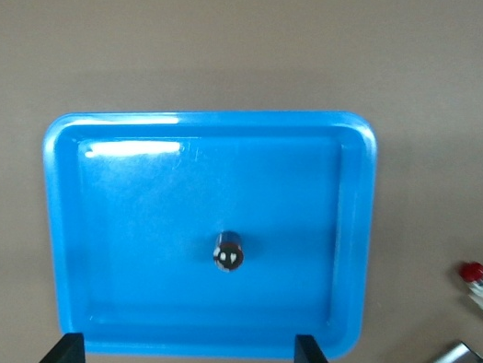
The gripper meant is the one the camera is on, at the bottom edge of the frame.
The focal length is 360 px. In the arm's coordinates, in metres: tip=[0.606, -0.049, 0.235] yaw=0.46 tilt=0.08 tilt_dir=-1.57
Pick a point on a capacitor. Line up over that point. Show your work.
Capacitor: pixel (227, 251)
Spot straight below the gripper: (210, 240)
Offset right in the picture ≈ 0.019 m
Offset up in the picture ≈ -0.002 m
Picture right, in the arm's axes = (cos(yaw), sin(yaw)) = (cos(0.46), sin(0.46)) = (0.896, 0.444)
Picture up, in the arm's axes = (-sin(yaw), cos(yaw)) = (-0.444, 0.896)
Move = offset right × picture right + offset up × picture up = 0.019 × (0.896, 0.444) + (-0.002) × (-0.444, 0.896) = (0.018, 0.007) m
Goal = tip + move = (0.606, -0.049) + (0.018, 0.007) = (0.624, -0.042) m
Length of the move = √(0.018² + 0.007²) = 0.019 m
Lined up before moving (within 0.02 m)? 0.019 < 0.02, so yes
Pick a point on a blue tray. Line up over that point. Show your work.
Blue tray: pixel (63, 226)
Spot straight below the gripper: (210, 240)
Offset right in the picture ≈ -0.155 m
Offset up in the picture ≈ 0.022 m
Picture right, in the arm's axes = (cos(yaw), sin(yaw)) = (cos(0.46), sin(0.46)) = (0.896, 0.444)
Picture up, in the arm's axes = (-sin(yaw), cos(yaw)) = (-0.444, 0.896)
Move = offset right × picture right + offset up × picture up = -0.155 × (0.896, 0.444) + 0.022 × (-0.444, 0.896) = (-0.149, -0.049) m
Goal = tip + move = (0.606, -0.049) + (-0.149, -0.049) = (0.457, -0.098) m
Length of the move = √((-0.149)² + (-0.049)²) = 0.157 m
Lined up before moving (within 0.02 m)? 0.157 ≥ 0.02, so no
